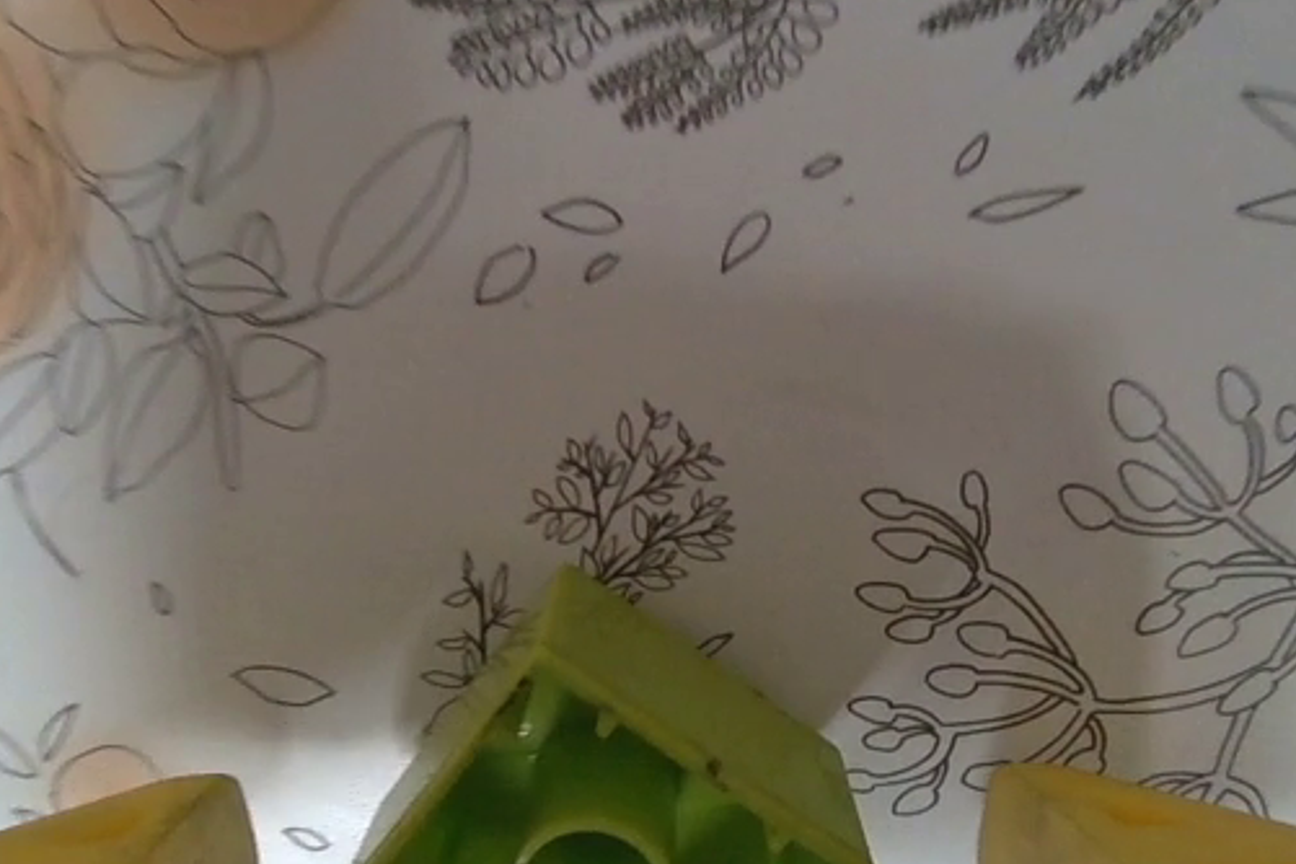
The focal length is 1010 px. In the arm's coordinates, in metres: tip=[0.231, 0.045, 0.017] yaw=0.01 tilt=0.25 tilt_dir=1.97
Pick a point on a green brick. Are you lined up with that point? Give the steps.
Green brick: at (598, 834)
Where the gripper would land: (618, 816)
Error right in the image ≈ -0.001 m
Error up in the image ≈ 0.001 m
Image right, in the arm's axes = (cos(yaw), sin(yaw)) = (cos(0.01), sin(0.01)) = (1.000, 0.010)
Image up, in the arm's axes = (-sin(yaw), cos(yaw)) = (-0.010, 1.000)
Move = error right × image right + error up × image up = -0.001 × (1.000, 0.010) + 0.001 × (-0.010, 1.000) = (-0.001, 0.001) m
Target = tip + move = (0.231, 0.045) + (-0.001, 0.001) = (0.230, 0.046) m
Distance to move = √((-0.001)² + 0.001²) = 0.001 m
Lined up (within 0.02 m)? 0.001 < 0.02, so yes
